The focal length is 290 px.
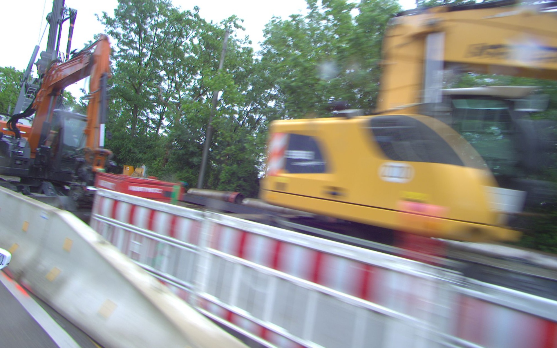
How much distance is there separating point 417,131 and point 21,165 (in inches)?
351

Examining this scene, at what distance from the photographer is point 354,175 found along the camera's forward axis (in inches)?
121

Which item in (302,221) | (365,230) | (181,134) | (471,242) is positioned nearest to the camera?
(471,242)

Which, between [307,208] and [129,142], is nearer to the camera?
[307,208]

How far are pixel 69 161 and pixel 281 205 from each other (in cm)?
769

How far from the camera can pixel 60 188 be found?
810 centimetres

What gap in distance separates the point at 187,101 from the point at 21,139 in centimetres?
972

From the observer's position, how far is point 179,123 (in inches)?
763

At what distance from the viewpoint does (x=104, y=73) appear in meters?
5.81

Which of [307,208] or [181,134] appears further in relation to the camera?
[181,134]

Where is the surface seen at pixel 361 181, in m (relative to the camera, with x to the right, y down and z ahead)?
(0.86, -0.01, 3.02)

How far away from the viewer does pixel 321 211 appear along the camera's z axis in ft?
10.8

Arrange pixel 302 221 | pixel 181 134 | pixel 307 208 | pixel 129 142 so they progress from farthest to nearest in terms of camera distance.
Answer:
pixel 129 142 → pixel 181 134 → pixel 302 221 → pixel 307 208

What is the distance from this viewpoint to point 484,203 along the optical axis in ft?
8.33

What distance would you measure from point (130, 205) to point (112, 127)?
69.1 feet

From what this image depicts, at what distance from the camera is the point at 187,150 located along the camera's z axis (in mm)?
16802

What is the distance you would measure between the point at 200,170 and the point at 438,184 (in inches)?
633

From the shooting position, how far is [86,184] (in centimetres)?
552

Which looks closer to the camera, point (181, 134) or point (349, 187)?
point (349, 187)

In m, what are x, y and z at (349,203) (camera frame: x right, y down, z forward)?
(0.75, 0.22, 3.09)

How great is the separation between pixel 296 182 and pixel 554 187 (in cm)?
231

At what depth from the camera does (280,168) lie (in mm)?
3781

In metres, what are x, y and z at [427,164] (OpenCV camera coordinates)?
(1.37, -0.16, 2.65)
